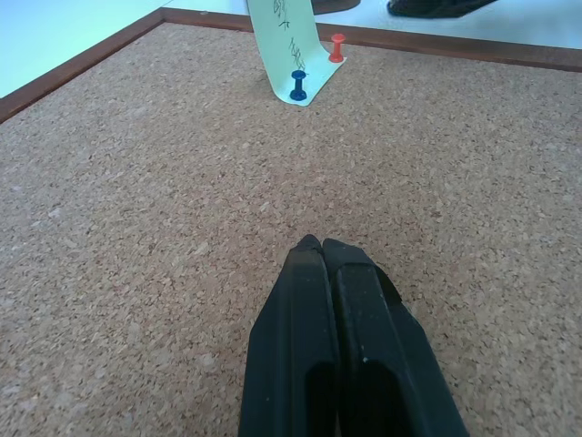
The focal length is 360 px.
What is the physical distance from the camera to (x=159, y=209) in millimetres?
126

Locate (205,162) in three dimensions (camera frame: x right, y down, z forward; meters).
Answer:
(-0.034, -0.023, 0.141)

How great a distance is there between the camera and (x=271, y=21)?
0.514ft

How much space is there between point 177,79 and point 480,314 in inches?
6.93

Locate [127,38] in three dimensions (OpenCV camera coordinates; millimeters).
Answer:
(-105, -118, 226)

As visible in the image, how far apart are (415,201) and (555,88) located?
0.321 ft

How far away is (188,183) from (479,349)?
4.21 inches

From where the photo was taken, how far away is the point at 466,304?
0.309 feet

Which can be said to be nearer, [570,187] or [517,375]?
[517,375]

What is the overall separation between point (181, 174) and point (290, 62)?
0.080 m

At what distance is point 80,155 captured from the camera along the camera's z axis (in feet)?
0.497

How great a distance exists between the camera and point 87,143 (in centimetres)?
15.6

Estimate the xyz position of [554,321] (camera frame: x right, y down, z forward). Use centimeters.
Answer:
(6.7, 2.5, 8.9)

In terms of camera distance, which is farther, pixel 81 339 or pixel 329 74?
pixel 329 74

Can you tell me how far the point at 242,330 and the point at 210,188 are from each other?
5.8 centimetres

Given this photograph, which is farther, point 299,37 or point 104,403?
point 299,37

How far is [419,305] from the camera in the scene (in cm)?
9.5

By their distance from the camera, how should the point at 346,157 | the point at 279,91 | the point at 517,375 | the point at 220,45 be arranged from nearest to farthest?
the point at 517,375
the point at 346,157
the point at 279,91
the point at 220,45

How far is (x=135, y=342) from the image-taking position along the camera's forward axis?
9.5 centimetres

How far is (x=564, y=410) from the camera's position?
7.7 cm

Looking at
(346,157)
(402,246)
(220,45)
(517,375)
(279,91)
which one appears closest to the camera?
(517,375)

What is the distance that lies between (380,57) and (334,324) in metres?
0.166

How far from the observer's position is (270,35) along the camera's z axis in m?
0.158
